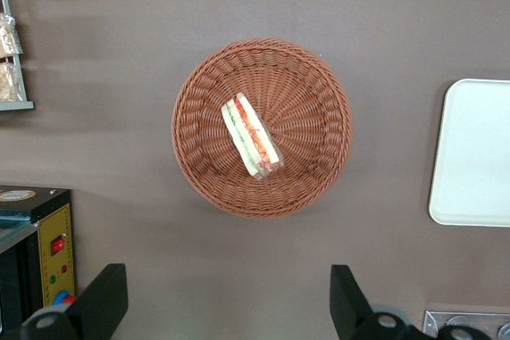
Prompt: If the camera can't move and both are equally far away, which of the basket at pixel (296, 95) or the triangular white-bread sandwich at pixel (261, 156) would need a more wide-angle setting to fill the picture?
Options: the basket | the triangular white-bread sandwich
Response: the basket

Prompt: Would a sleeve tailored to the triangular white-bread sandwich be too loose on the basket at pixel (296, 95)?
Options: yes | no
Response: no

